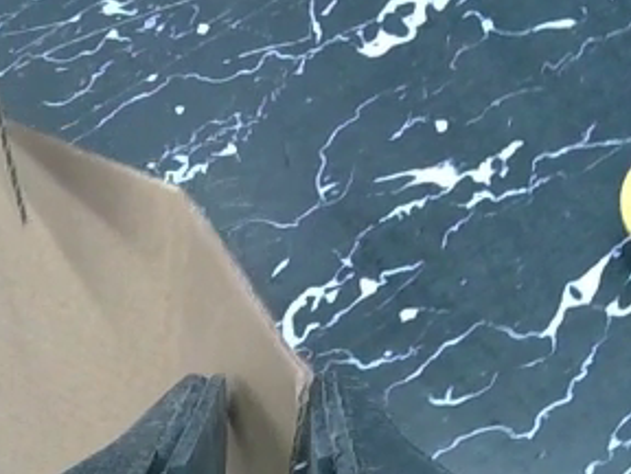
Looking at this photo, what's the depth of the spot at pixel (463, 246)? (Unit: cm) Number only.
35.8

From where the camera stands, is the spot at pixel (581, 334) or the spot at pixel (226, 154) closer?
spot at pixel (581, 334)

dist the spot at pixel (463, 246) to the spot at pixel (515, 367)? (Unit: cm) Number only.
5.6

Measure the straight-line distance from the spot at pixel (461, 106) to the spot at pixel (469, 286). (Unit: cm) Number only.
8.8

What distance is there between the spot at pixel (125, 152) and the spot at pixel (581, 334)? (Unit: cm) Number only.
22.5

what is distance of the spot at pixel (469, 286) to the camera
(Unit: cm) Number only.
35.0

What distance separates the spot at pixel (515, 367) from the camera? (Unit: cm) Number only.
33.1

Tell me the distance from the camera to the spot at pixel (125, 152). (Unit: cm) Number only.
41.6

